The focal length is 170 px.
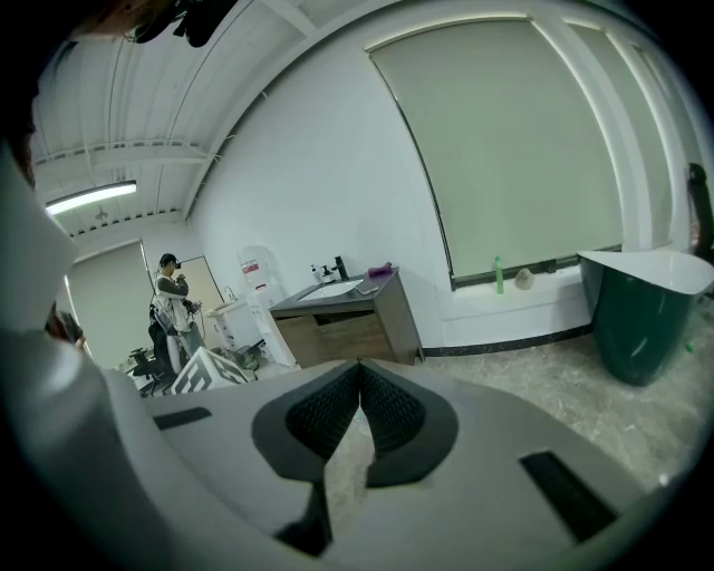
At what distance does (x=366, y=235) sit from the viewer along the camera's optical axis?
1149 mm

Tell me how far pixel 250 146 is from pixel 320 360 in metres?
2.19

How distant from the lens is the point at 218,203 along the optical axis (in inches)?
74.02

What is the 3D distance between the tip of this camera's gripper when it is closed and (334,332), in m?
0.77

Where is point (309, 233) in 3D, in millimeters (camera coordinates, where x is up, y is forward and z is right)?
(397, 1352, -409)

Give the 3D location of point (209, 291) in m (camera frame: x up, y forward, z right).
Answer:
(-0.201, 2.582, -2.831)

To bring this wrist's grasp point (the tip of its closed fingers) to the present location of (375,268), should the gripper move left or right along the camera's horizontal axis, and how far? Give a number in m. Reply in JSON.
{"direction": "right", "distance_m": 0.118}

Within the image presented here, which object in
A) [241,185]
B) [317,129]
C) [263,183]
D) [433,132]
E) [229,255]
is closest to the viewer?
[433,132]

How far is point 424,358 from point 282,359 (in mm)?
1466

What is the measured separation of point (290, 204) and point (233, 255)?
1360 mm

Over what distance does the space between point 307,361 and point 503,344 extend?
1.42m

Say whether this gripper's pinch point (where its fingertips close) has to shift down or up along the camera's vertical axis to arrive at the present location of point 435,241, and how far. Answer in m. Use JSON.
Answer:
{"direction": "up", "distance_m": 0.297}

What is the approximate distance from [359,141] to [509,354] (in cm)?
182.1

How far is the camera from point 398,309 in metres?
0.96

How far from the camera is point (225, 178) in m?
1.66

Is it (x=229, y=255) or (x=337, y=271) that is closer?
(x=337, y=271)

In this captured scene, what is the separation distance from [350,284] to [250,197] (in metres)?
1.54

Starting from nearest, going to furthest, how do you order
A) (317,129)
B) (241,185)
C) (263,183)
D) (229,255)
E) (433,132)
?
(433,132) < (317,129) < (263,183) < (241,185) < (229,255)

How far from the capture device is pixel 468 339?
1.06 metres

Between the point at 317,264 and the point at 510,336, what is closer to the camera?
the point at 510,336

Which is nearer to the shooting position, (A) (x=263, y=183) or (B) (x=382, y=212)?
(B) (x=382, y=212)

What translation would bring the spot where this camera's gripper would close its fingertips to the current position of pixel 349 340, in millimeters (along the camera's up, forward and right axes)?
(-246, 710, -37)

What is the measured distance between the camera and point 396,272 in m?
1.04

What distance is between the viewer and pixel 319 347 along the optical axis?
0.99 metres

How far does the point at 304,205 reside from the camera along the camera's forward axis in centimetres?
128.9

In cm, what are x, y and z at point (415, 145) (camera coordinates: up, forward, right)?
(92.2, 93.3, 38.7)

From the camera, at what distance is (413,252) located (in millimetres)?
1050
